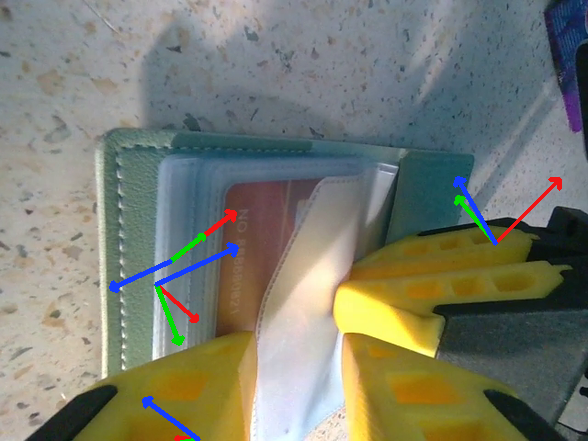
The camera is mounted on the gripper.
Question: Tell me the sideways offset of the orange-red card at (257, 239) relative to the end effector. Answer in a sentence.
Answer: The lateral shift required before the jaws line up with the orange-red card at (257, 239) is 11 mm left.

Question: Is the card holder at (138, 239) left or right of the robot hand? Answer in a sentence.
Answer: For alignment with the card holder at (138, 239), the direction of travel is left.

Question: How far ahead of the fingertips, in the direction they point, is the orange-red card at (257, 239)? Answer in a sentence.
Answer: The axial distance from the jaws to the orange-red card at (257, 239) is 10 mm.

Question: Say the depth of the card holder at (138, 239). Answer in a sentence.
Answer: From the lens, the card holder at (138, 239) is about 75 mm away.

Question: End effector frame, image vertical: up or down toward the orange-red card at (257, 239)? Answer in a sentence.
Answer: To point right at the orange-red card at (257, 239), the image-frame shift for the gripper is up.

